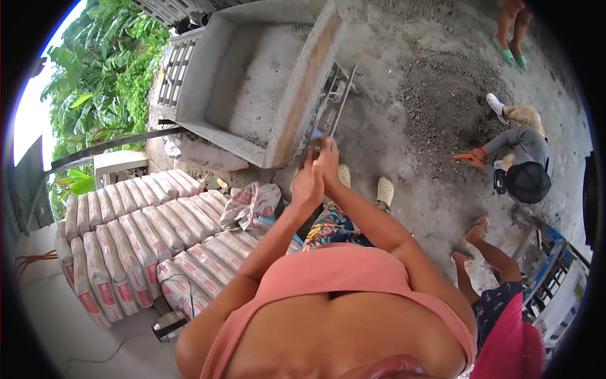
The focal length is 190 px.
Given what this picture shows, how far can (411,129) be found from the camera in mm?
1017

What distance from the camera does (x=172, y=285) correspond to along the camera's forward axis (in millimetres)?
767

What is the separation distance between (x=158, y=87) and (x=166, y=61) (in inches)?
7.15

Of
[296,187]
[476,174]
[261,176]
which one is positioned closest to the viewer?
[296,187]

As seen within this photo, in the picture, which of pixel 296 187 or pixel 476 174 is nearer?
pixel 296 187

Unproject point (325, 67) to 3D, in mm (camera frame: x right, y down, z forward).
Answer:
(60, -339, 408)

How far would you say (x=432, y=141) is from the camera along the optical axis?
962 millimetres

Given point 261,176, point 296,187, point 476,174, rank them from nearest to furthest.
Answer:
point 296,187, point 476,174, point 261,176

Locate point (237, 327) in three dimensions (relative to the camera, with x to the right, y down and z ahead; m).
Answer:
(-0.078, 0.153, 0.189)

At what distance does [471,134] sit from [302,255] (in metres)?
1.17

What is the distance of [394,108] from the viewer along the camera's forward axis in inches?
40.69

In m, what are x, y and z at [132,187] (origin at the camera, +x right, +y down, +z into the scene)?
(-1.483, -0.114, 1.212)

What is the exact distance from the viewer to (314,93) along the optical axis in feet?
1.43

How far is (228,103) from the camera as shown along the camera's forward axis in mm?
585

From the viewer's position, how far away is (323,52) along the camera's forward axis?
0.37m

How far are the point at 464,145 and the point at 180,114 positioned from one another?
1.44m

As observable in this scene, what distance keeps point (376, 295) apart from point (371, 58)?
1.35 meters

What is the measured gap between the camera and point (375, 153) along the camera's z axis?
116.6cm

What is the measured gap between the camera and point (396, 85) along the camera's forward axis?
977 millimetres

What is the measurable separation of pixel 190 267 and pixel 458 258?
5.528ft

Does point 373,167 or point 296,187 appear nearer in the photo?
point 296,187

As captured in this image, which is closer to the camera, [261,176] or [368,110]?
[368,110]

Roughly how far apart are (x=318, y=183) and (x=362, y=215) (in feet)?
0.37
